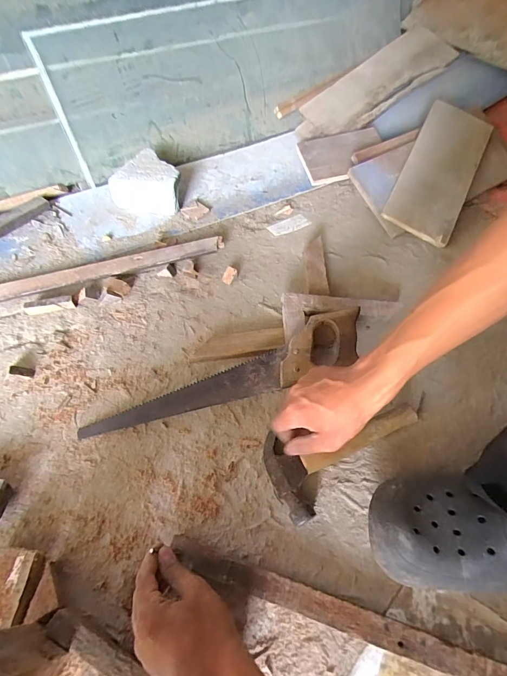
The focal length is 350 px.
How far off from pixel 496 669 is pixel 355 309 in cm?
41.7

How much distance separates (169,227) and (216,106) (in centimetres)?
34.0

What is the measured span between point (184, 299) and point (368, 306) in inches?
12.42

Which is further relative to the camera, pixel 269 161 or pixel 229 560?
pixel 269 161

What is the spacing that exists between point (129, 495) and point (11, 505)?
0.143 metres

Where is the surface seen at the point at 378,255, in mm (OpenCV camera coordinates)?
(247, -163, 700)

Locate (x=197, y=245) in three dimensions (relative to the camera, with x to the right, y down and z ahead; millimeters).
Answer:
(-105, -174, 662)

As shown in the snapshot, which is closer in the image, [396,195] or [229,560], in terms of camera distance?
[229,560]

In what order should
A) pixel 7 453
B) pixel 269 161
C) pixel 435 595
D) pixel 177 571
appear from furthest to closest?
pixel 269 161 → pixel 7 453 → pixel 435 595 → pixel 177 571

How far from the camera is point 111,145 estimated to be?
0.778m

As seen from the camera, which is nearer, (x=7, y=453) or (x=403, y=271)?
(x=7, y=453)

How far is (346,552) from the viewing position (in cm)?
41.9

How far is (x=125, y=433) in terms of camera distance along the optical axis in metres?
0.493

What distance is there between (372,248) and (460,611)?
0.579 meters

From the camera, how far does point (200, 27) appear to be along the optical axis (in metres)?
0.779

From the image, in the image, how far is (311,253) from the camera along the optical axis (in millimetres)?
649

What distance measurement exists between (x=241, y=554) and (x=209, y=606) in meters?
0.103

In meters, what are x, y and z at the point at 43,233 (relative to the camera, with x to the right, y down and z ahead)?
(-0.415, -0.206, 0.699)

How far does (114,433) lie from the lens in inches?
19.34

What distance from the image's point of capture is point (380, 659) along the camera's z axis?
1.201 feet

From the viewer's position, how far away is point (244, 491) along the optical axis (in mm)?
455

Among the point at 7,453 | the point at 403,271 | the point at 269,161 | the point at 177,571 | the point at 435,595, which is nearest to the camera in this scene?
the point at 177,571

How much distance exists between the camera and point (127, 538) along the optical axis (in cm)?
42.4
